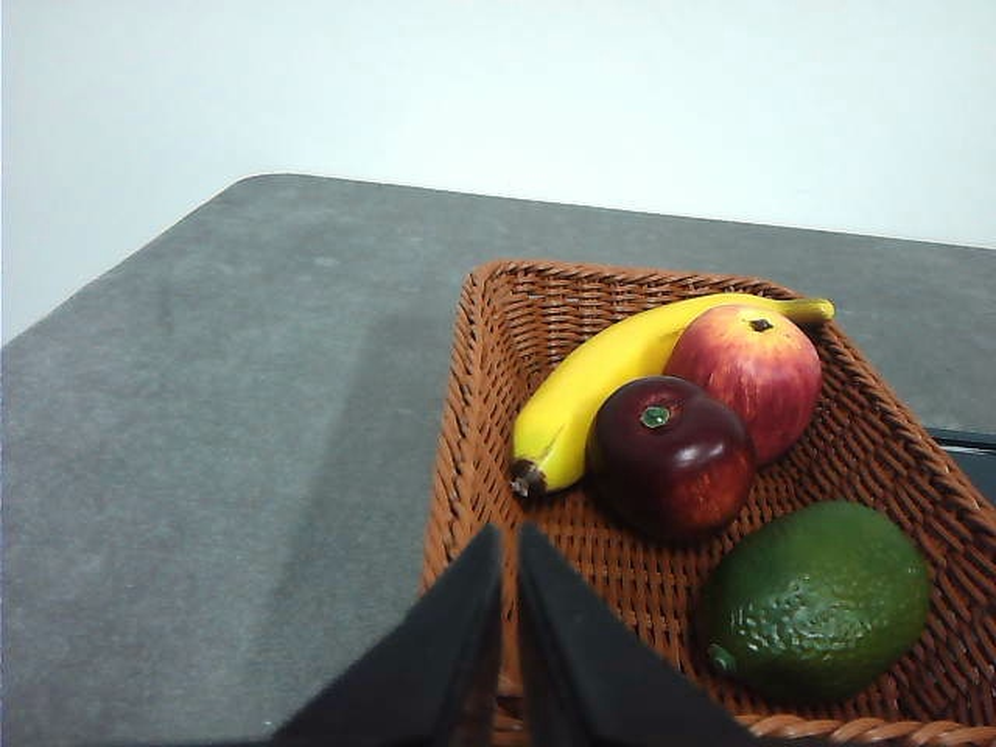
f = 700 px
**Question:** For alignment with the red-orange apple located at column 744, row 354, is a left correction of the hand required? Return a boolean.
**Answer:** false

**Question:** Still short of the banana after the jaws advance 9 centimeters straight ahead? Return a boolean.
**Answer:** true

**Question:** How far forward along the approach axis does the red-orange apple located at column 744, row 354 sit relative to the gripper's fingertips? Roughly is fine.
**Answer:** 19 centimeters

**Question:** How far ahead, along the approach direction, is the wicker basket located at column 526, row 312 from the gripper fingers? Roughly is fine.
**Answer:** 28 centimeters

**Question:** From the wrist camera, does the banana show up left or right of the gripper?
**Answer:** right

**Question:** The gripper needs to line up with the wicker basket; what side-to-side move does that take? Roughly is fine.
**Answer:** right by 1 centimeter

